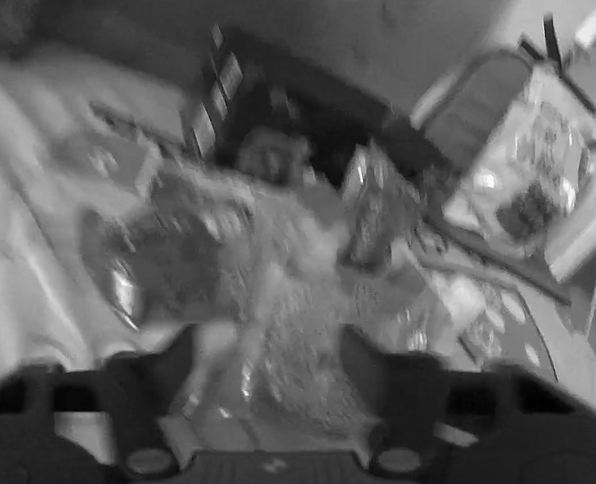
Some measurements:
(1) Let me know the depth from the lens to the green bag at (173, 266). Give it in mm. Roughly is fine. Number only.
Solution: 180
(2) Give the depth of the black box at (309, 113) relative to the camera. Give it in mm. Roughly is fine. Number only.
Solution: 257
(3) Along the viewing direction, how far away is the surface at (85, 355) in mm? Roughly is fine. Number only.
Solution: 138
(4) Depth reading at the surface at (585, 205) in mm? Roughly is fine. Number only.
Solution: 641
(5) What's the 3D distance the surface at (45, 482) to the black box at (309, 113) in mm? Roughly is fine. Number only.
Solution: 244
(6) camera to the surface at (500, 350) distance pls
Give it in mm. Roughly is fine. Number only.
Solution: 319
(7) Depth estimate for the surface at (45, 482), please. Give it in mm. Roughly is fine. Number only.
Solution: 48
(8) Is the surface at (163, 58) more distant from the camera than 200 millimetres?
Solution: yes
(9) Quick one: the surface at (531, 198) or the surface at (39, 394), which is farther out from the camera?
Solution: surface at (531, 198)
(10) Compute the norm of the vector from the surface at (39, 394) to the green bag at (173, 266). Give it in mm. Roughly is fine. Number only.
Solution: 112
